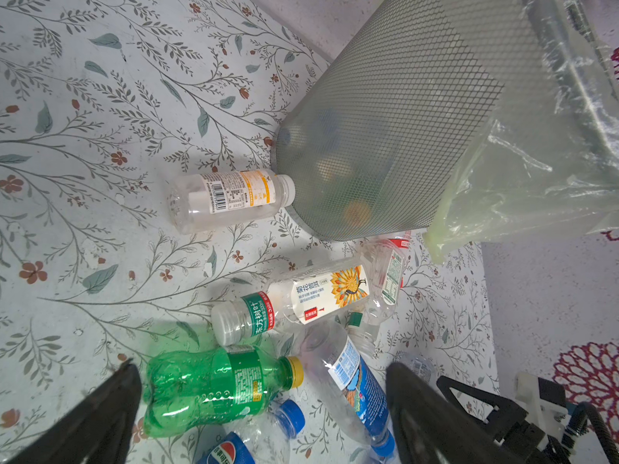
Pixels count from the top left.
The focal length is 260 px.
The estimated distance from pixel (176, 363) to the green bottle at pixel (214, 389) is 1.5 inches.
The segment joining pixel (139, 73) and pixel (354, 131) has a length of 10.1 inches.
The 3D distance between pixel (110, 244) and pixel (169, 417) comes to 6.2 inches.
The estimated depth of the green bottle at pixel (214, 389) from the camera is 8.5 inches.
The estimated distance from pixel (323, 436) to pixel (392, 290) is 8.0 inches.
